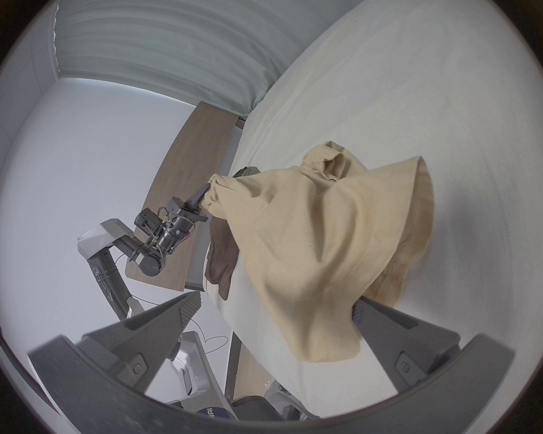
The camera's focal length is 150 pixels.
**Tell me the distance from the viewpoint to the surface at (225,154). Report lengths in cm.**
Its depth is about 115.3 cm.

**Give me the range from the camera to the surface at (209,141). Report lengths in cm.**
Somewhere near 108.2 cm.

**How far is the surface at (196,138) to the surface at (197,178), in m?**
I get 0.347 m.

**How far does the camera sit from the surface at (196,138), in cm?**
Approximately 103.0 cm.

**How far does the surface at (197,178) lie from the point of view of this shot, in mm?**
Looks like 987 mm.

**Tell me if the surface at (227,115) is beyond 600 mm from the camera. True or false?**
True

